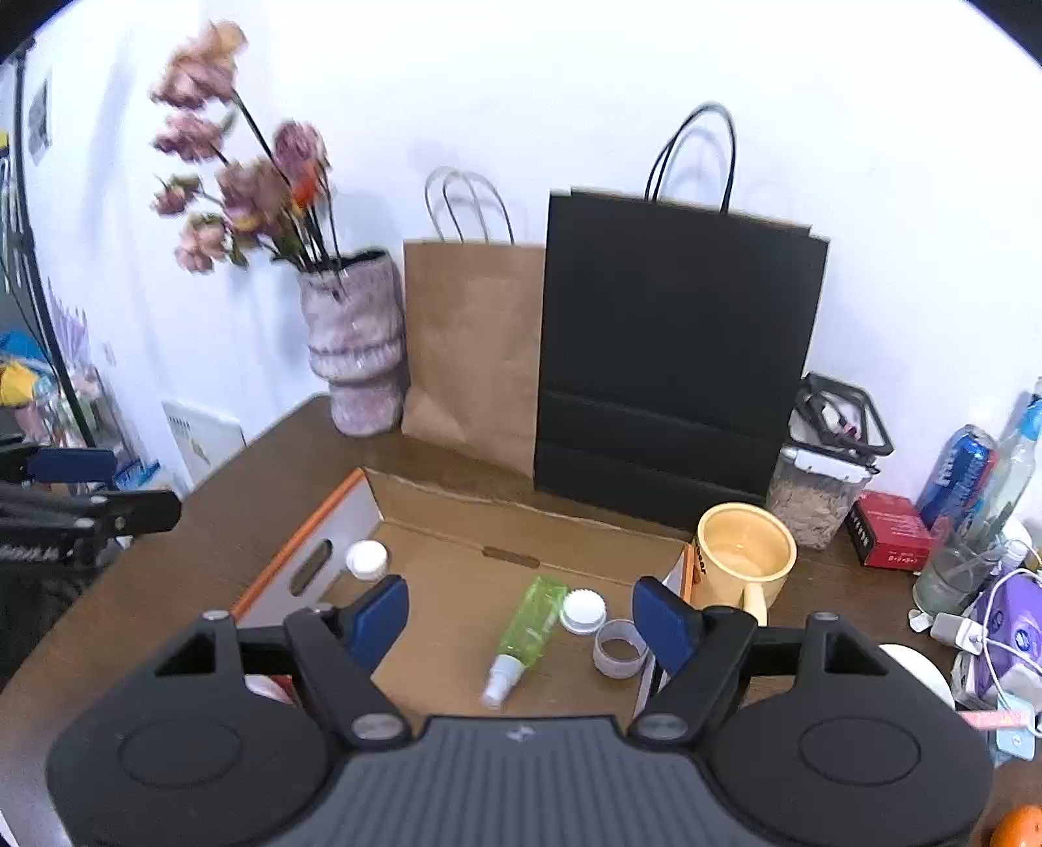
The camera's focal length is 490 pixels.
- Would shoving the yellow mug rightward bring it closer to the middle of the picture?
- No.
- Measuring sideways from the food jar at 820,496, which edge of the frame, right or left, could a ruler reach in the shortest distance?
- Right.
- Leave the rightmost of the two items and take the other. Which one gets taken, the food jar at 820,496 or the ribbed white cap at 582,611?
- The ribbed white cap.
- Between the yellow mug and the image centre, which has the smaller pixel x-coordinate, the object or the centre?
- The centre.
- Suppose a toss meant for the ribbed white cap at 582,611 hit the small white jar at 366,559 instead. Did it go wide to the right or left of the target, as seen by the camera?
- Left.
